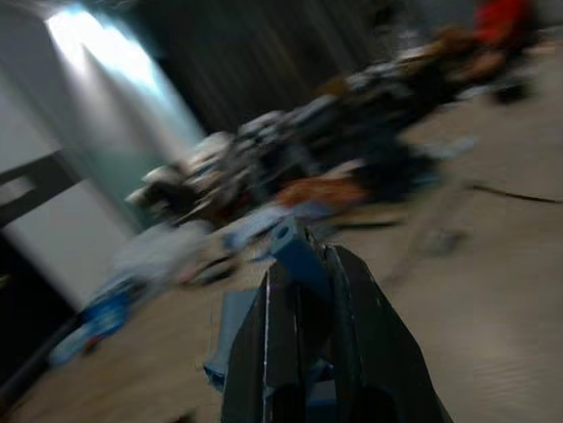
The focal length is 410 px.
The actual distance between the spot at 491,205 and the spot at 242,272 is close to 40.1 cm.
Checking the spot at 119,290 against the spot at 273,306, the farther from the camera turns out to be the spot at 119,290.
In this photo, of the spot at 242,272 and the spot at 124,313, the more distant one is the spot at 124,313.
Measured in 3D, the distance from the spot at 194,409 to the spot at 124,313 is 49.7 cm.
Between the spot at 194,409 and the spot at 285,383, the one that lies farther from the camera is the spot at 194,409.
The depth of the spot at 491,205 is 43.4 cm.
